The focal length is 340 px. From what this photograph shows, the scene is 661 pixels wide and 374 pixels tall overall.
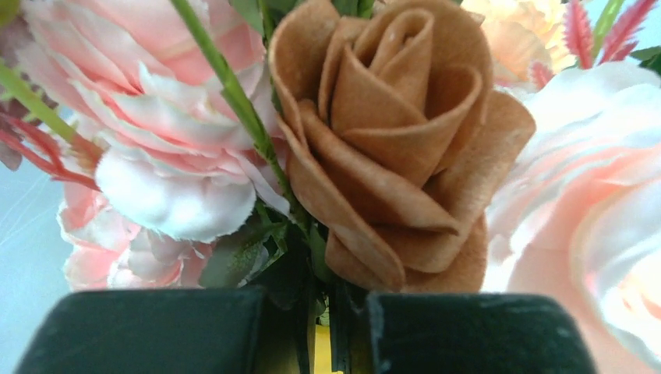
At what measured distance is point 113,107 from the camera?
62 mm

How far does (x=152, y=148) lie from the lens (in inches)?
2.60

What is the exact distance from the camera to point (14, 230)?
170 millimetres

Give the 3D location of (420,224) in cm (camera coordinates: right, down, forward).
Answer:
(1.9, 0.7, 7.1)

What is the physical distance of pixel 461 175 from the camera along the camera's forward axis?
0.238ft

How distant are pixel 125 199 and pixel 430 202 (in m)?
0.06

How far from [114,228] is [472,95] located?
86mm

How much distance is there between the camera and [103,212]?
0.08 metres

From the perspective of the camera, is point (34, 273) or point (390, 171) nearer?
point (390, 171)

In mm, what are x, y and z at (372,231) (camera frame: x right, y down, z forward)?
(9, 9, 73)

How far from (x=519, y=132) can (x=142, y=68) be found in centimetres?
7.7

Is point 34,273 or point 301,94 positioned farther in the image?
point 34,273

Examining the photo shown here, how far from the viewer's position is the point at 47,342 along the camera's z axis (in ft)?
0.10

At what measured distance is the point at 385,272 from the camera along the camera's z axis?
0.246 feet

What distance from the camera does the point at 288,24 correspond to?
0.224ft

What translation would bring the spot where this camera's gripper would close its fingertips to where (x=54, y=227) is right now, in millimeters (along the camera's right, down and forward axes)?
(-154, 2, 37)

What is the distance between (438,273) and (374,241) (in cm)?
1.9

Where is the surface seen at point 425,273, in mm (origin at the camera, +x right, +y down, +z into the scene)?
(21, 19, 77)

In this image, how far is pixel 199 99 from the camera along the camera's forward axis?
0.06 metres

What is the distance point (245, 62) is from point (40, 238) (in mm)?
189

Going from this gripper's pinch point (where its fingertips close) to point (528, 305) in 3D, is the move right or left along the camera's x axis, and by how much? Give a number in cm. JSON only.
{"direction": "right", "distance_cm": 2.1}

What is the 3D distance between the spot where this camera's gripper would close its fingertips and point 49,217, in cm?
15.8

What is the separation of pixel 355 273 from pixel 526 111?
5.4 cm

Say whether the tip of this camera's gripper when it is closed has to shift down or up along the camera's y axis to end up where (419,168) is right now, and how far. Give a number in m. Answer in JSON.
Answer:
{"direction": "up", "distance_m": 0.023}
